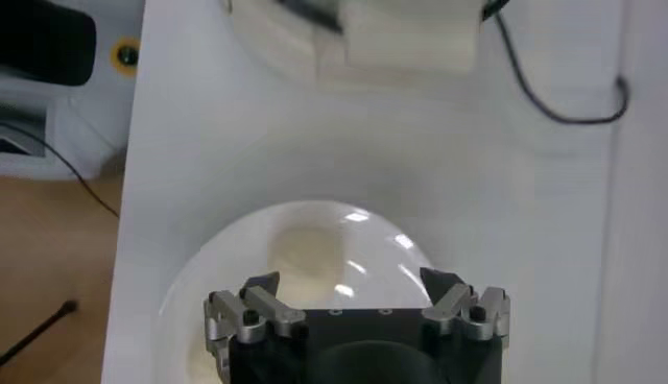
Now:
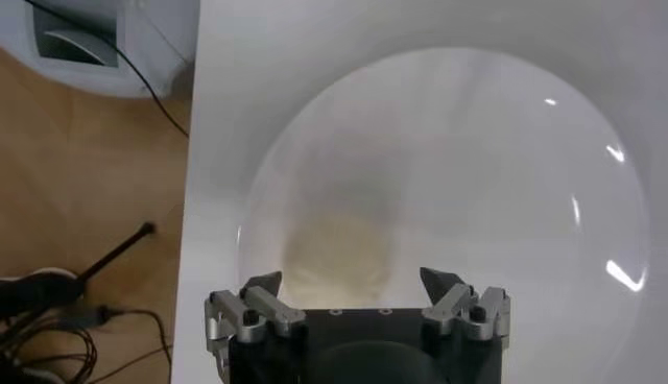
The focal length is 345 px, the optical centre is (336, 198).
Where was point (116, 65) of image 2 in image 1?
[43, 155]
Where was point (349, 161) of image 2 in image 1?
[239, 277]
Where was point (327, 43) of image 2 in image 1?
[221, 193]
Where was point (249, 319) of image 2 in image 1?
on the gripper
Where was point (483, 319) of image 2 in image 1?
on the gripper
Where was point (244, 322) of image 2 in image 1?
on the gripper
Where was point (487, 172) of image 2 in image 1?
[340, 278]
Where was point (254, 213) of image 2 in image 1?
[165, 324]
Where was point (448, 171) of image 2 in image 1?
[312, 279]
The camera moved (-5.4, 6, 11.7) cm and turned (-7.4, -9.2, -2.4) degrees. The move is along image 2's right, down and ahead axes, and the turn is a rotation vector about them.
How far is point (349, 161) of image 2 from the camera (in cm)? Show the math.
Same point in image 1: (239, 277)
Lens distortion: small
Without the rotation = (239, 277) rotated by (7.4, 9.2, 2.4) degrees = (296, 227)
Disparity in y = 227 - 161 = 66 px
Pixels from centre = 227 - 198 = 29 px
Depth = (focal length * move down - pixels from centre * move ahead) / disparity = (345 * 6 - 29 * 11.7) / 66 = (2070 - 339.3) / 66 = 1730.7 / 66 = 26.2 cm
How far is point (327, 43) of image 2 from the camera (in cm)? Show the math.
Same point in image 1: (221, 193)
Lens distortion: small
Without the rotation = (221, 193) rotated by (7.4, 9.2, 2.4) degrees = (280, 146)
Disparity in y = 146 - 43 = 103 px
Pixels from centre = 146 - 198 = -52 px
Depth = (focal length * move down - pixels from centre * move ahead) / disparity = (345 * 6 - (-52) * 11.7) / 103 = (2070 - (-608.4)) / 103 = 2678.4 / 103 = 26.0 cm
